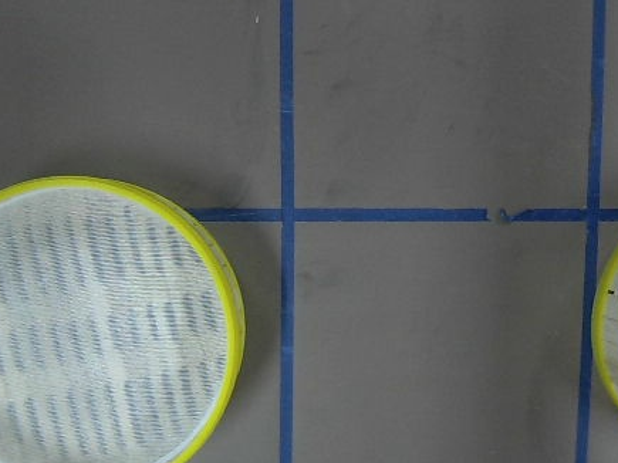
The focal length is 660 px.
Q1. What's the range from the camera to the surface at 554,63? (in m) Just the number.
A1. 0.498

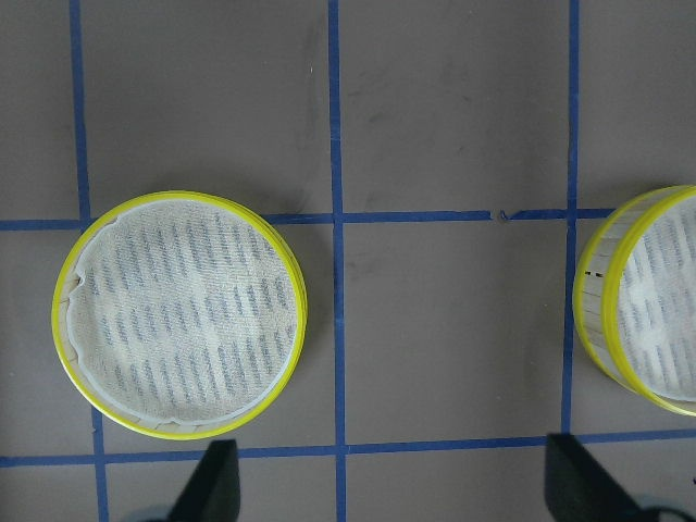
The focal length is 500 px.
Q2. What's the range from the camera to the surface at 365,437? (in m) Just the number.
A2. 0.523

